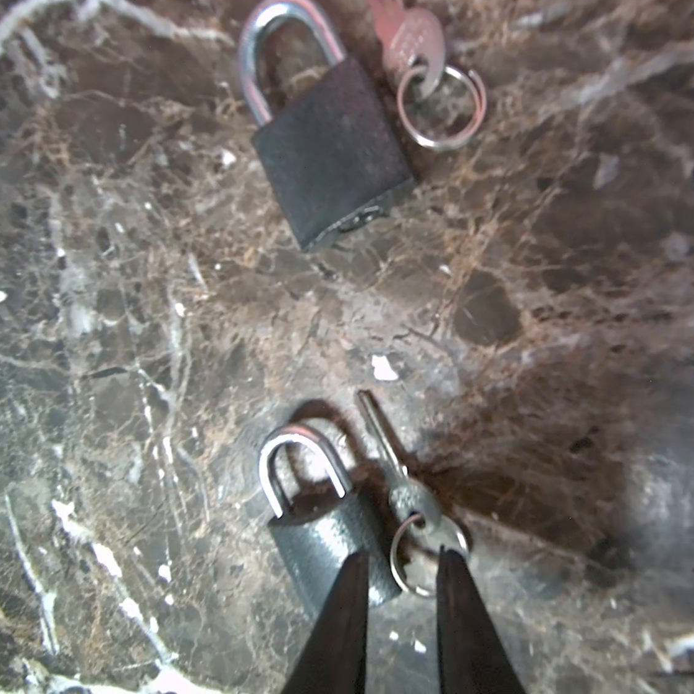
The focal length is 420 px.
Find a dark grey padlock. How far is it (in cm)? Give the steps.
Pixel: (331, 154)
Opposite edges: (252, 141), (373, 85)
Span in pixels = √((373 − 252)² + (141 − 85)²) = 133 px
Physical span ≈ 3.1 cm
Depth = focal length × physical span ÷ span in pixels = 420 × 3.1 ÷ 133 = 9.8 cm
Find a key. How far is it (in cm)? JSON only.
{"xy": [410, 31], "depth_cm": 8.8}
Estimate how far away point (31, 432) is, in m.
0.16
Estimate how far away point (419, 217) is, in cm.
10.0
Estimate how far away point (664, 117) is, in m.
0.08
